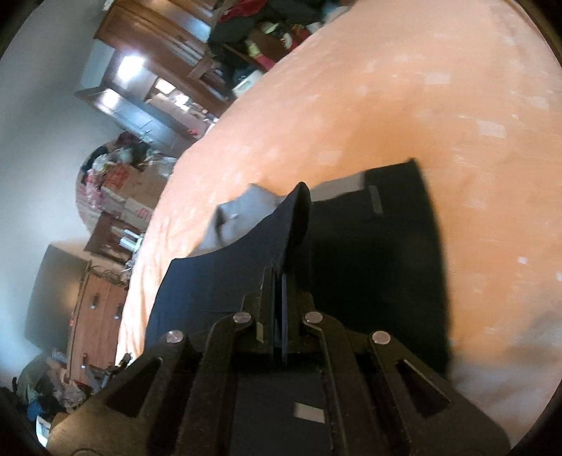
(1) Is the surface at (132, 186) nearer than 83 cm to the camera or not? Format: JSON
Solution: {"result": false}
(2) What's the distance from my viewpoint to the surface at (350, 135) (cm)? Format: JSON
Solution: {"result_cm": 28.0}
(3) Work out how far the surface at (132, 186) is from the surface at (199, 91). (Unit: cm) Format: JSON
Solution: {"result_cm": 112.1}
